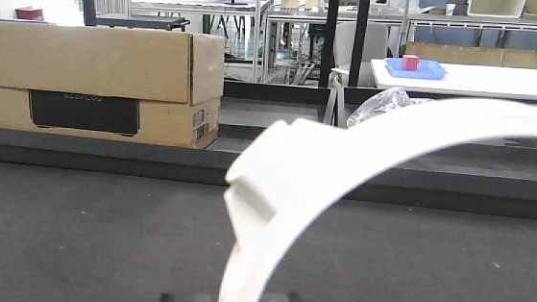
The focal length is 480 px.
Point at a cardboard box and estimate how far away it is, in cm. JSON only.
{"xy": [147, 86], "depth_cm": 93.3}
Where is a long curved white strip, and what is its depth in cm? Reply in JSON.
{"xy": [301, 166], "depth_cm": 9.8}
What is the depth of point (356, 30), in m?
1.73
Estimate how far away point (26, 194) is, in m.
0.92
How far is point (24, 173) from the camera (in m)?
1.01
